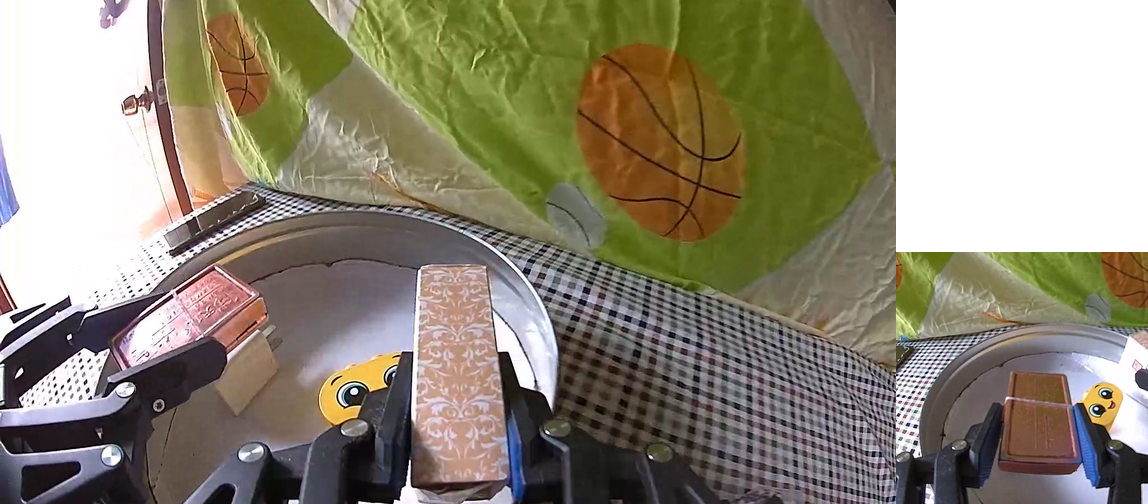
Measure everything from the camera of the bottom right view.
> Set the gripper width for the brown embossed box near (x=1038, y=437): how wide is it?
4cm.
